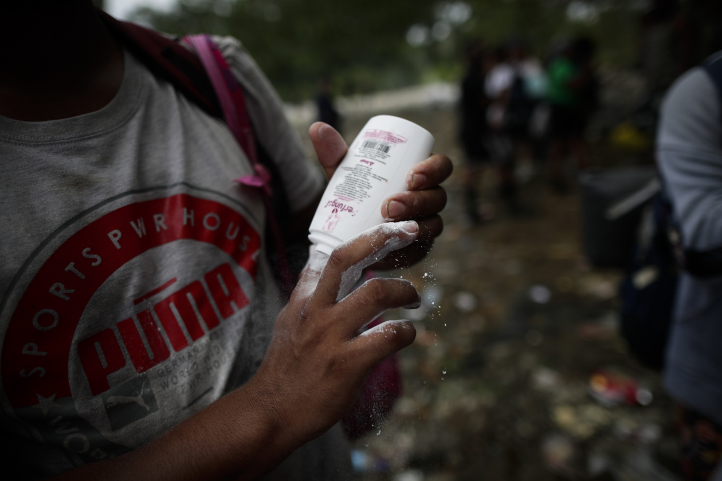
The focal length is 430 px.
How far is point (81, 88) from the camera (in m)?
0.356
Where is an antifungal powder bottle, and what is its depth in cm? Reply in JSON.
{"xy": [367, 178], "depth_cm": 34.8}
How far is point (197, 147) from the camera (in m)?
0.405
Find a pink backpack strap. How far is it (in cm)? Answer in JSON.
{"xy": [242, 134], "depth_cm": 44.9}
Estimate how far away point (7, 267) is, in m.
0.298
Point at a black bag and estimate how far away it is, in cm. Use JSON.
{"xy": [650, 287], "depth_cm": 67.0}
